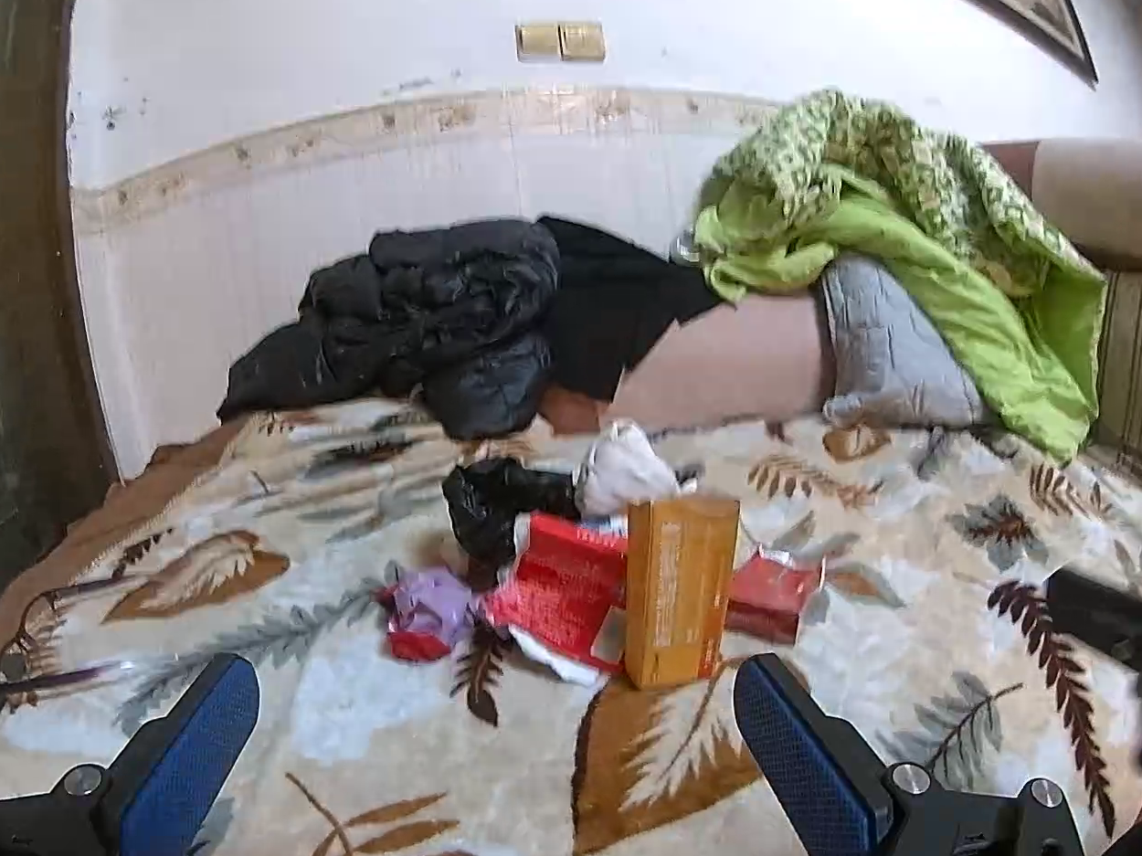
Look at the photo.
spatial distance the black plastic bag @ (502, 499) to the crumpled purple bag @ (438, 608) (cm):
8.5
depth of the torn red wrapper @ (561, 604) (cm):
32.1
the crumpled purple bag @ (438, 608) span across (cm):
5.4
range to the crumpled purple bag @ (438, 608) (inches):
12.4
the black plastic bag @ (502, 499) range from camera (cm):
36.0
